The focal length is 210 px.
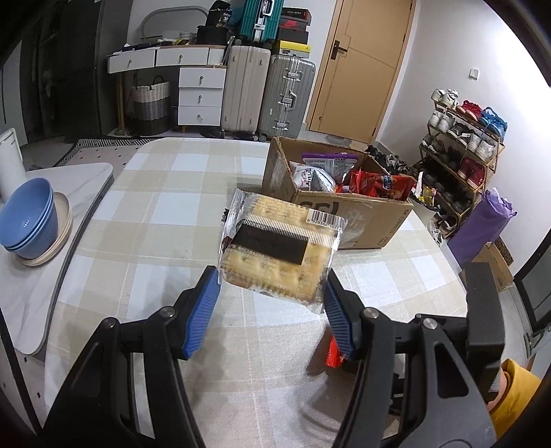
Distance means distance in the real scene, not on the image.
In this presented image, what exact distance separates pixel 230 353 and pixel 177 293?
107 mm

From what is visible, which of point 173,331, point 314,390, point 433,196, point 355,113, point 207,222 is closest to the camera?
point 173,331

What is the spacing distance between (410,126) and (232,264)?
2882 mm

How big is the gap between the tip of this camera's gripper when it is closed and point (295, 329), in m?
0.17

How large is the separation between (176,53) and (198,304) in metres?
2.02

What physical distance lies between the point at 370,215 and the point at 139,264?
14.16 inches

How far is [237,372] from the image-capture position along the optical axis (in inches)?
7.61

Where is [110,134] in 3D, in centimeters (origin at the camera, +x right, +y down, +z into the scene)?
(-175.8, -89.7, 167.2)

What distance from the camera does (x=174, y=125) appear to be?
1.90 metres

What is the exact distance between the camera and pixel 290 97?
162.7 centimetres

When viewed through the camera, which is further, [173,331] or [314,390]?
[314,390]

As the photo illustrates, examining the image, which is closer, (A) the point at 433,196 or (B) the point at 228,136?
(A) the point at 433,196

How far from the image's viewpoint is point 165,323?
69 mm

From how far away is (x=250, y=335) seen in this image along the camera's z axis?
0.23 m

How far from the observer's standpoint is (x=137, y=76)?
1.40m

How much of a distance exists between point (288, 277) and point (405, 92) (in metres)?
3.15

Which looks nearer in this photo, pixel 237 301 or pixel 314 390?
pixel 314 390

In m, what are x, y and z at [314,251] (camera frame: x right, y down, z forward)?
(0.025, 0.020, 0.119)

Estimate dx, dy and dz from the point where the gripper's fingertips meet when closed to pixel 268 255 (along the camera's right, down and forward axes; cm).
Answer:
(-0.1, -1.3, -1.2)

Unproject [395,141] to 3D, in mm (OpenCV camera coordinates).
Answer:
(1693, -1019, 2349)

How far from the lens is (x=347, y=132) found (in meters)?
2.57

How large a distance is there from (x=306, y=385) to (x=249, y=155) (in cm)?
53.9

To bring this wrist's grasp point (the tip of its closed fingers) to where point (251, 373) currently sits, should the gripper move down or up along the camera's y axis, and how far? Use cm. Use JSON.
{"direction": "down", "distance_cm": 14.8}

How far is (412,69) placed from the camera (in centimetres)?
180.2

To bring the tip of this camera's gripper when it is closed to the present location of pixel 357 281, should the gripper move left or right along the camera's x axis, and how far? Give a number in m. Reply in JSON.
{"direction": "right", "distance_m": 0.147}

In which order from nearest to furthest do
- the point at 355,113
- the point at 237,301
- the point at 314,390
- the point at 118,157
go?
the point at 314,390
the point at 237,301
the point at 118,157
the point at 355,113

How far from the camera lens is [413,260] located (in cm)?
38.0
